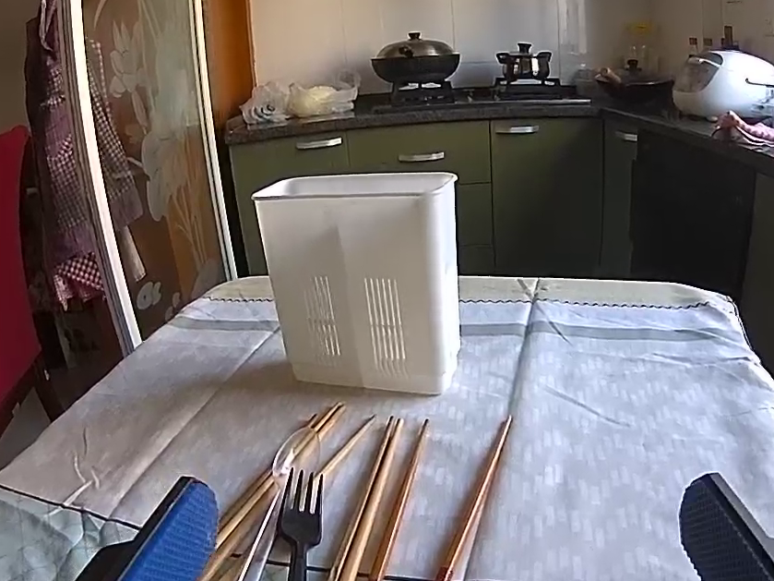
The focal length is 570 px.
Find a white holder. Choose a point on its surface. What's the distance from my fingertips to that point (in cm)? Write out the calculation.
Where the fingertips would meet: pixel (445, 486), depth ≈ 12.9 cm
White holder: pixel (363, 292), depth ≈ 40.6 cm
Ahead = object depth − fingertip depth = 40.6 − 12.9 = 27.7 cm
Right of the fingertips ≈ -5.6 cm
Down from the fingertips ≈ -6.3 cm
Distance = √(ahead² + right² + down²) = √(27.7² + (-5.6)² + (-6.3)²) = 29.0 cm
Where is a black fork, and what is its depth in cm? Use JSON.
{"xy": [296, 578], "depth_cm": 27.1}
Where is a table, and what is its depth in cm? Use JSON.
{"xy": [631, 366], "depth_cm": 45.6}
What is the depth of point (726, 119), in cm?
107.5
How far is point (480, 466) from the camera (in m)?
0.360
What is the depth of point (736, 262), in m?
1.143
